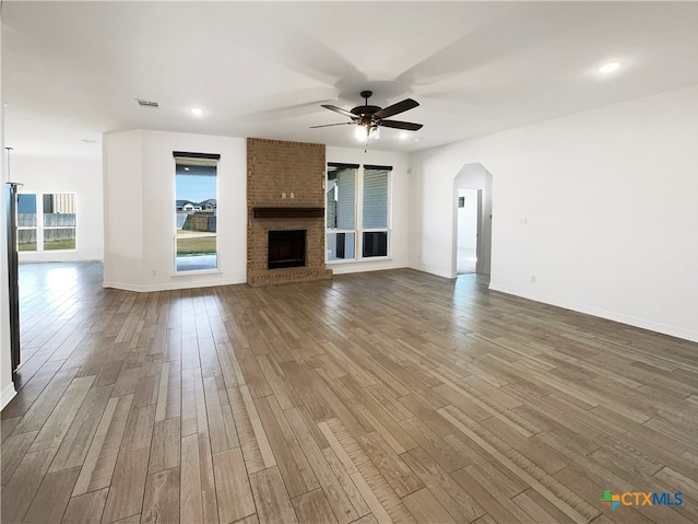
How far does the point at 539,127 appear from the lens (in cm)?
552

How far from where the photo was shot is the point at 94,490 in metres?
1.77

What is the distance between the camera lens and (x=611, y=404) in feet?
8.66

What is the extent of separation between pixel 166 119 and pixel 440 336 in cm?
517

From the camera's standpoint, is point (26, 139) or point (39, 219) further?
point (39, 219)

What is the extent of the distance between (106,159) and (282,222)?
10.9ft

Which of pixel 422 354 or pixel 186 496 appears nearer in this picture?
pixel 186 496

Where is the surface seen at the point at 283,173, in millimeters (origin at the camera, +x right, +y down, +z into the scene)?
(-1340, -1810, 7127)

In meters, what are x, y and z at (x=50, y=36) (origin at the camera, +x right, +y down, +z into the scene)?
(-2.49, -1.88, 2.91)

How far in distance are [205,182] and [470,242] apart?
31.5 feet

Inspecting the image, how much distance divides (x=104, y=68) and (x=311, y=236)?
455 cm

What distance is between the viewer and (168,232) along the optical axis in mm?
6509

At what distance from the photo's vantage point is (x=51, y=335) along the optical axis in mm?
3992

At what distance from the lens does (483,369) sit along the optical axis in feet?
10.6

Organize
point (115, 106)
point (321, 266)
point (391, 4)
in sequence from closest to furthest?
point (391, 4)
point (115, 106)
point (321, 266)

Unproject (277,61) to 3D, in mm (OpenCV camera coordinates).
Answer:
(-677, -1908, 3325)

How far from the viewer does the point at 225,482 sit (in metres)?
1.84

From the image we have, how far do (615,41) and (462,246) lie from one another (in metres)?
10.7

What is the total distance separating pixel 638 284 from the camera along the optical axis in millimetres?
4447

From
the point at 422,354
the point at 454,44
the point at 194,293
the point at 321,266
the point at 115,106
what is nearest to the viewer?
the point at 454,44

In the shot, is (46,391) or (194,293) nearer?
(46,391)

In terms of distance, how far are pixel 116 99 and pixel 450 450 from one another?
536 centimetres

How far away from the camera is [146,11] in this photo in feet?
8.36
